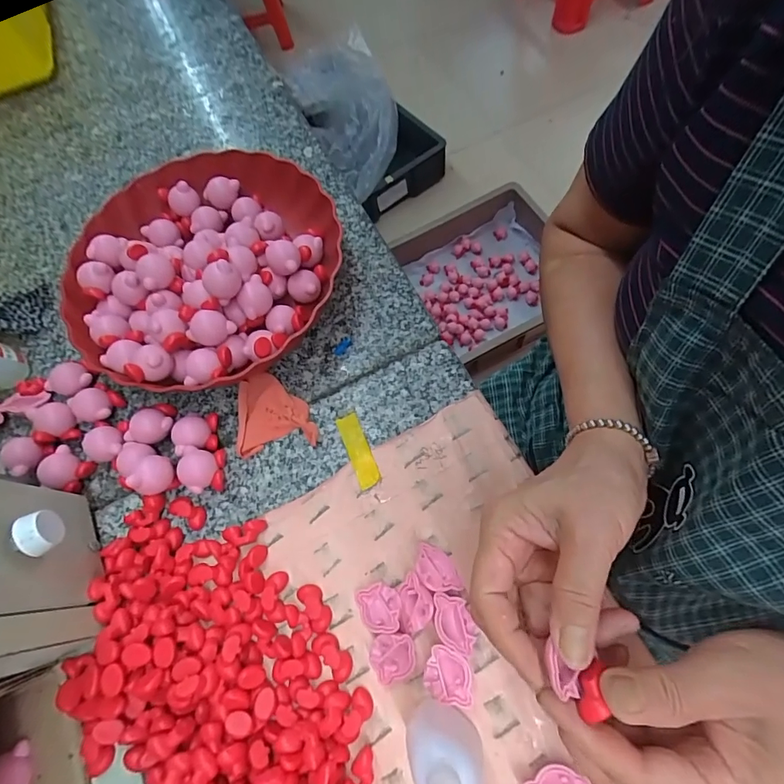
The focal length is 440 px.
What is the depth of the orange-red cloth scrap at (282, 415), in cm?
36.0
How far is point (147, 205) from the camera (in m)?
0.369
